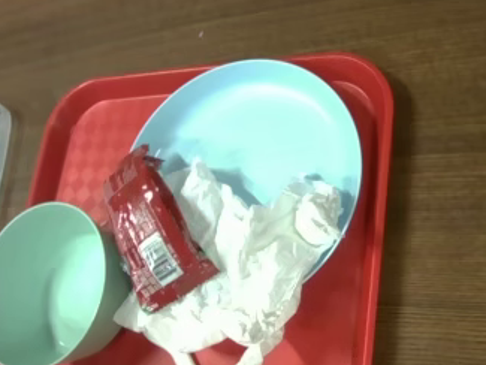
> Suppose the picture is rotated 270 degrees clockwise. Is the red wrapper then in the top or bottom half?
bottom
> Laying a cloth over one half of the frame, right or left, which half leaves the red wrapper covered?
left
